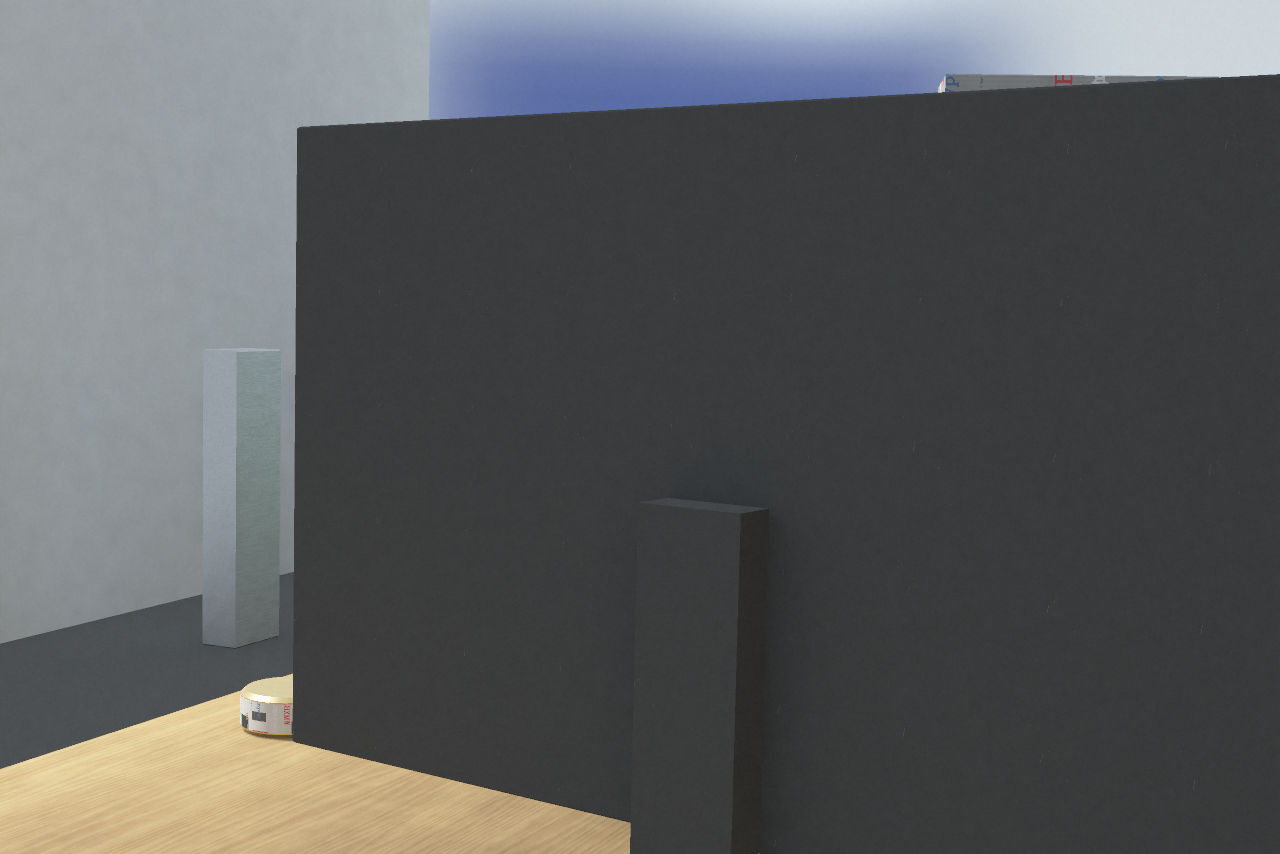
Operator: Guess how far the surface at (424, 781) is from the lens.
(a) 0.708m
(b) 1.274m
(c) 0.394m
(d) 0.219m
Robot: b
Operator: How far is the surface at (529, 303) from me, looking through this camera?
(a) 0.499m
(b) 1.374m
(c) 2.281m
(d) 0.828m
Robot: d
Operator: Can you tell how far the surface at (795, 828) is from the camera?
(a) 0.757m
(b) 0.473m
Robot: a
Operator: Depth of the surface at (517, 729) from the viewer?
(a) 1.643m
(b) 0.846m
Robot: b
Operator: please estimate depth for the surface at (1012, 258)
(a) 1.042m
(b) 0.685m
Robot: b
